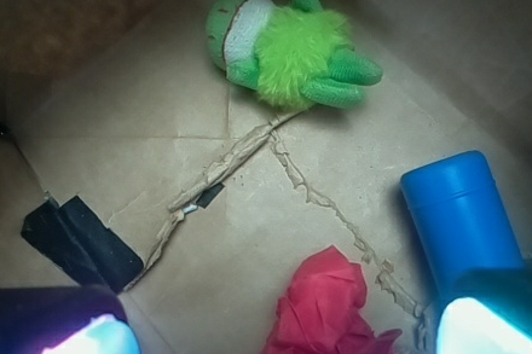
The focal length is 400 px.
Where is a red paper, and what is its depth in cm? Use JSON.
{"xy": [324, 344], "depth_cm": 12.4}
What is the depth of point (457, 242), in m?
0.142
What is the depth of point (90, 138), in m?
0.186
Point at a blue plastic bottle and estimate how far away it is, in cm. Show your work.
Pixel: (460, 219)
Edge pixels: (418, 236), (503, 205)
Size in the image = √((503 − 418)² + (236 − 205)²) = 90 px
Actual size ≈ 3.2 cm
Depth = focal length × actual size / size in the image = 400 × 3.2 / 90 = 14.2 cm
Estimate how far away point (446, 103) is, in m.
0.177
